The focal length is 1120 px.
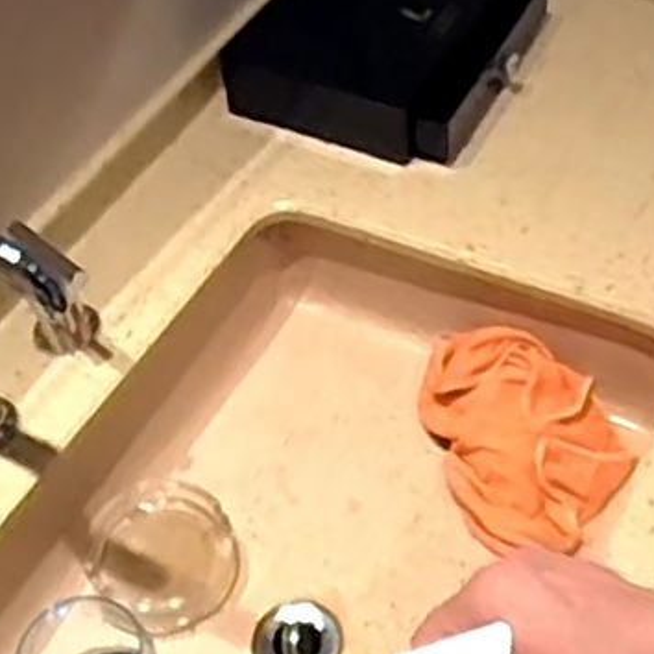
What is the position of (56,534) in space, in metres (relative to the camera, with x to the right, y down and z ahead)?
(-0.196, 0.150, 0.815)

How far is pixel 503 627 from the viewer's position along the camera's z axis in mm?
439

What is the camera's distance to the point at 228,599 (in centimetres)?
81.6

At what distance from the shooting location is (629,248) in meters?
0.85

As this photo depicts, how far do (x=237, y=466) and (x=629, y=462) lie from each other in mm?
301

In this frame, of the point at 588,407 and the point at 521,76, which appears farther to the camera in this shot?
the point at 521,76

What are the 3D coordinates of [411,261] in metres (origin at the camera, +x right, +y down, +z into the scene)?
(0.068, -0.053, 0.904)

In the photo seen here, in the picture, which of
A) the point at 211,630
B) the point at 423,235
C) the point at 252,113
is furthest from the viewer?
the point at 252,113

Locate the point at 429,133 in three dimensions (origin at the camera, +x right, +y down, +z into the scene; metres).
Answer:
(0.084, -0.159, 0.925)

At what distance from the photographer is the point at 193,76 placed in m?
1.01

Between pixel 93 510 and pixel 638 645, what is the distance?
0.51 m

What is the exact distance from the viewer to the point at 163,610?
795 mm

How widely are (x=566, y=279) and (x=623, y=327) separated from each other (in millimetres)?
55

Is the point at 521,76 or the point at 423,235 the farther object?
the point at 521,76

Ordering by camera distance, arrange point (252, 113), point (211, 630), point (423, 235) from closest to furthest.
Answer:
point (211, 630) → point (423, 235) → point (252, 113)

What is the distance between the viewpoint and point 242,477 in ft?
2.89

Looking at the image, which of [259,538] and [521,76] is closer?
[259,538]

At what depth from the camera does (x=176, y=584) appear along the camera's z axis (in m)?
0.82

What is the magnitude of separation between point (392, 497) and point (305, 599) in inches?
4.05

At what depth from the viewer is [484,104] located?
99.0 centimetres

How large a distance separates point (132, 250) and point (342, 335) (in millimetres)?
194

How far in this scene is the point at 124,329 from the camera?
2.758ft

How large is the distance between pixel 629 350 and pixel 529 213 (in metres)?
0.13
